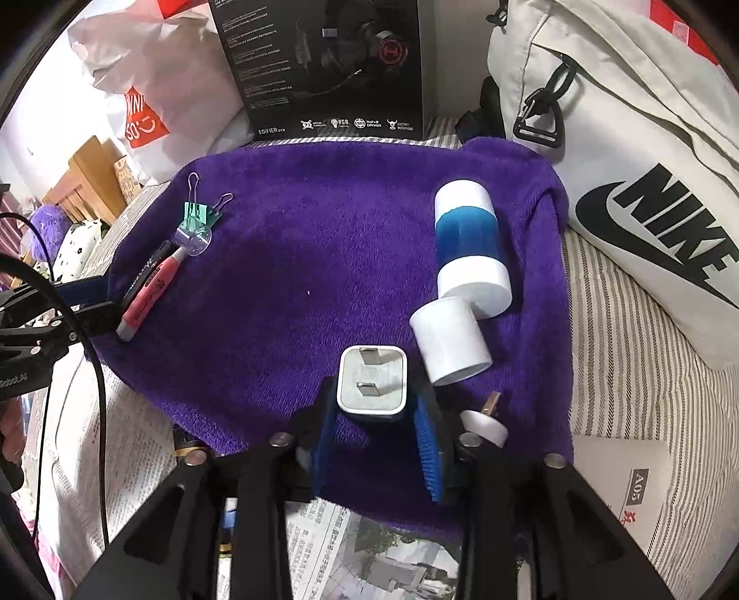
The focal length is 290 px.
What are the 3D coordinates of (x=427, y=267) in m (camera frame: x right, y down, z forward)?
(0.030, -0.027, 0.161)

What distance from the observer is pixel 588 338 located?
13.4cm

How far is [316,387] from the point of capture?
0.443 feet

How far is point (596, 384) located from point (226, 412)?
206mm

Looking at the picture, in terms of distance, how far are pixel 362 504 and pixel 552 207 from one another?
0.186m

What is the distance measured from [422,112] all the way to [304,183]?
0.135 meters

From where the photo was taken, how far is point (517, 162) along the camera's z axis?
0.152 metres

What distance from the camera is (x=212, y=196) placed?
22.9 cm

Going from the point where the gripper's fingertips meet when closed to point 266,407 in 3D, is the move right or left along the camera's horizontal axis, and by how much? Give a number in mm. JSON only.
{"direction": "left", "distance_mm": 57}

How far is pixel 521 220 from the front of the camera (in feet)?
0.502

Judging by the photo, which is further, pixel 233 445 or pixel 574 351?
pixel 574 351

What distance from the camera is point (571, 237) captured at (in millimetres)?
170

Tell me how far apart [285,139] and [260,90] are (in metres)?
0.073

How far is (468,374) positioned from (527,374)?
0.091 ft

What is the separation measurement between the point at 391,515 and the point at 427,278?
0.123 meters

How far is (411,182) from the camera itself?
187 mm

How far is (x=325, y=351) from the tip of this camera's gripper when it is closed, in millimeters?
35

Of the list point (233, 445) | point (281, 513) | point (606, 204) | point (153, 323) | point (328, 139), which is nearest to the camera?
point (281, 513)

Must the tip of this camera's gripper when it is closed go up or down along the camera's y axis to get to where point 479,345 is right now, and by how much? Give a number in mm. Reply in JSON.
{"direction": "up", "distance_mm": 24}

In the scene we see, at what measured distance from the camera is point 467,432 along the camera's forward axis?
0.081 meters

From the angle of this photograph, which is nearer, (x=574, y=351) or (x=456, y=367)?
(x=456, y=367)

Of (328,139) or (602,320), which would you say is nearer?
(602,320)

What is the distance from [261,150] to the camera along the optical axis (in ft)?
0.675

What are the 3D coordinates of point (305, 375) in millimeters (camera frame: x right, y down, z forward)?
(-35, 31, 139)

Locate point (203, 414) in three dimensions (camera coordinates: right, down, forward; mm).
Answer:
(-75, 43, 101)

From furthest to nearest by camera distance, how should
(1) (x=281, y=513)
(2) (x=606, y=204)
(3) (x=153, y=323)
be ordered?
1. (3) (x=153, y=323)
2. (2) (x=606, y=204)
3. (1) (x=281, y=513)

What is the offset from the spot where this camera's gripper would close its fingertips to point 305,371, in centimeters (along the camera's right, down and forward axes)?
(-3.7, -0.7, 1.0)
